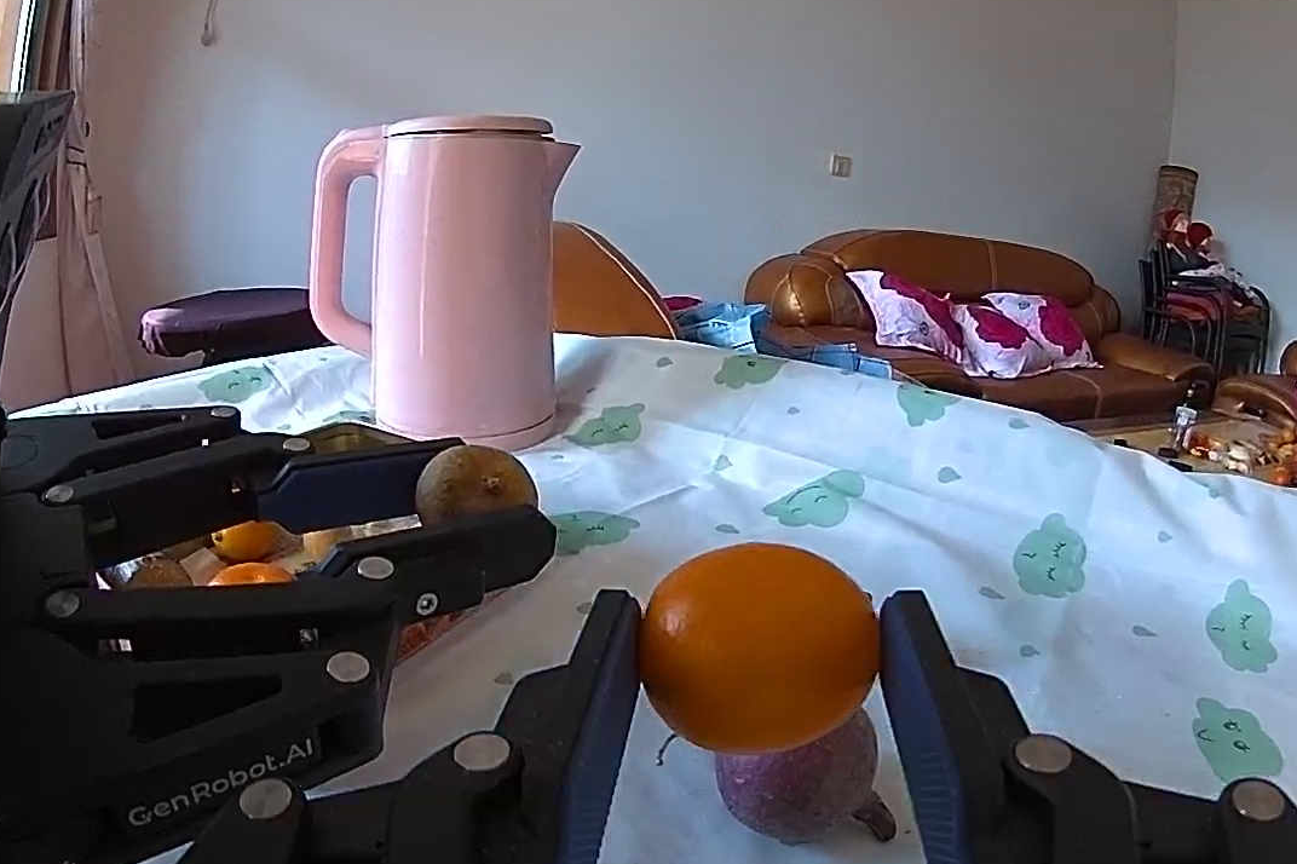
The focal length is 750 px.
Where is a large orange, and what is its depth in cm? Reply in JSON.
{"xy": [756, 641], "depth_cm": 10.7}
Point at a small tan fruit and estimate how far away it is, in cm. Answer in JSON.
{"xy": [460, 483], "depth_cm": 15.7}
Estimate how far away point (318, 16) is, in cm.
190.6
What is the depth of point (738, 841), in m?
0.201
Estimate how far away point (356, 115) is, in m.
2.087
